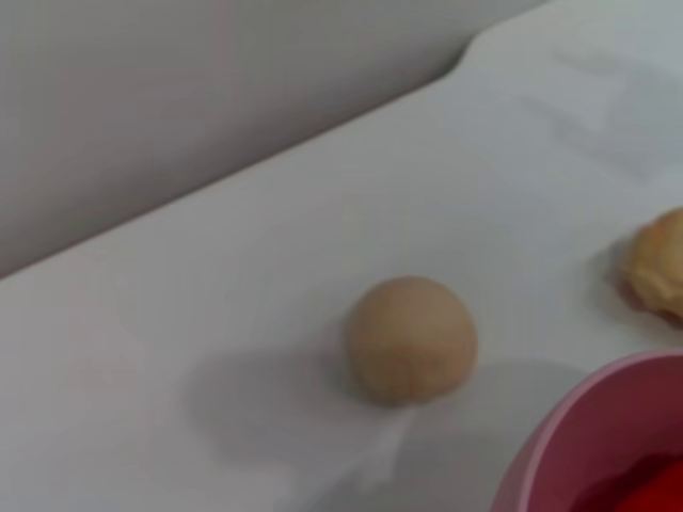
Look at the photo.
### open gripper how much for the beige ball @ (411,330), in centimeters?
6.0 cm

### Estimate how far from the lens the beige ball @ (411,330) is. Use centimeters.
28.7 cm

